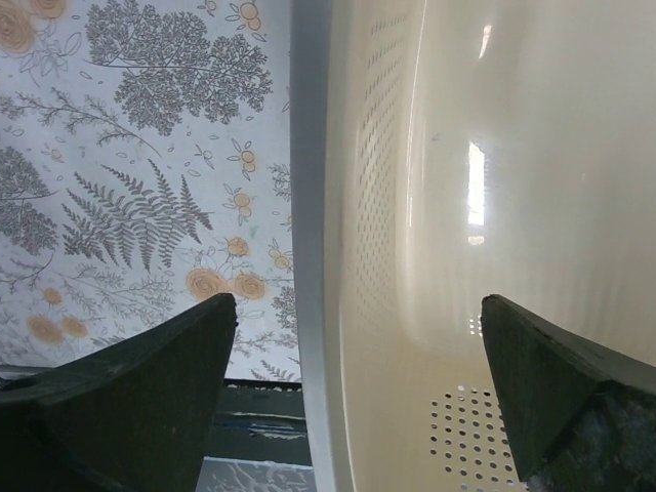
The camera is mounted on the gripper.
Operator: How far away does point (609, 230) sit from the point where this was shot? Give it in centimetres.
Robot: 29.5 cm
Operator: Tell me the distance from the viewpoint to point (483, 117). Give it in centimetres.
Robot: 27.9 cm
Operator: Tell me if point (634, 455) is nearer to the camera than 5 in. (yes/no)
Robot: Yes
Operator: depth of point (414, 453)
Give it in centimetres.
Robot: 29.3 cm
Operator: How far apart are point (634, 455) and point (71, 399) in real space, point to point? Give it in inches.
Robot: 3.4 in
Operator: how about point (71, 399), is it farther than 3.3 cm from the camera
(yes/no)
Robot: Yes
